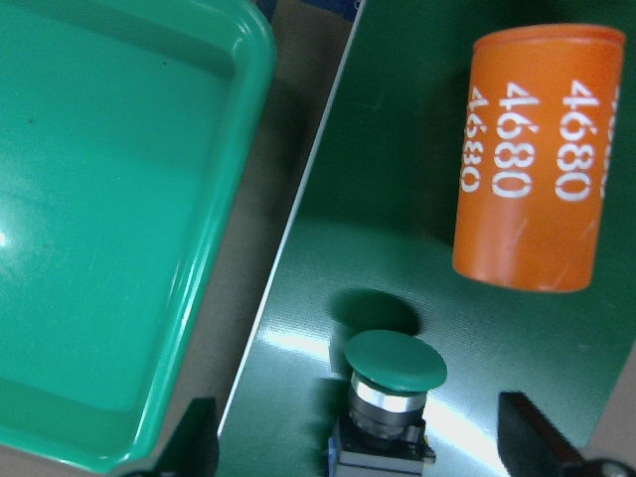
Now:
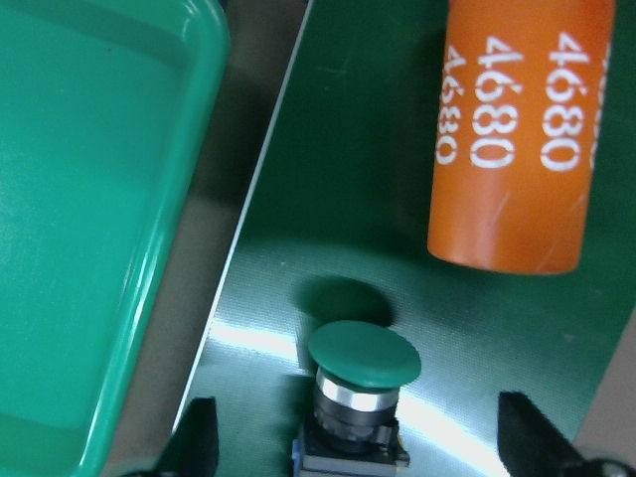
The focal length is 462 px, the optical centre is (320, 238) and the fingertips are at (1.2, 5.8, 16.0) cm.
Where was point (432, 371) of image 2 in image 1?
[456, 377]
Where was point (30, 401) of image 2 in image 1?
[85, 384]
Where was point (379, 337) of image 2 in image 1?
[408, 345]
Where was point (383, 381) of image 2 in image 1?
[412, 386]
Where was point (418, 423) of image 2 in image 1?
[441, 426]
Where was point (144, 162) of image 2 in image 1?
[196, 166]
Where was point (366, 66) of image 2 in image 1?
[398, 101]
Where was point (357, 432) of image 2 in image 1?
[388, 431]
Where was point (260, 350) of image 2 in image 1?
[300, 355]
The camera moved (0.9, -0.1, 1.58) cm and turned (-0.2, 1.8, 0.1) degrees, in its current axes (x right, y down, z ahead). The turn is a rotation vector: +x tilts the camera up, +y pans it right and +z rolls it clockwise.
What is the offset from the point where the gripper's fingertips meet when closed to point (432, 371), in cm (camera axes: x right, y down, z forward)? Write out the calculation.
Match in image 1: (456, 377)
Lens distortion: small
Corrected for the turn = (456, 377) rotated by (0.2, -1.8, -0.1) degrees = (440, 374)
Shift in x = 440 − 432 = 8 px, too small to triangulate
Estimated depth ≈ 17.3 cm
Right of the camera = (x − centre x) × depth / focal length = (432 − 320) × 17.3 / 462 = 4.2 cm
Down from the camera = (y − centre y) × depth / focal length = (371 − 238) × 17.3 / 462 = 5.0 cm
Offset = (right, down, depth) − fingertips = (4.2, 5.0, 17.3) − (1.2, 5.8, 16.0) = (3.0, -0.8, 1.3) cm
Would the fingertips close on that exact spot? maybe
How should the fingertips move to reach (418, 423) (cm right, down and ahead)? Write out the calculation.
Match in image 1: (441, 426)
Lens distortion: small
Corrected for the turn = (441, 426) rotated by (0.2, -1.8, -0.1) degrees = (426, 422)
Shift in x = 426 − 418 = 8 px, too small to triangulate
Estimated depth ≈ 17.6 cm
Right of the camera = (x − centre x) × depth / focal length = (418 − 320) × 17.6 / 462 = 3.7 cm
Down from the camera = (y − centre y) × depth / focal length = (423 − 238) × 17.6 / 462 = 7.0 cm
Offset = (right, down, depth) − fingertips = (3.7, 7.0, 17.6) − (1.2, 5.8, 16.0) = (2.5, 1.2, 1.6) cm
Would the fingertips close on that exact spot? maybe
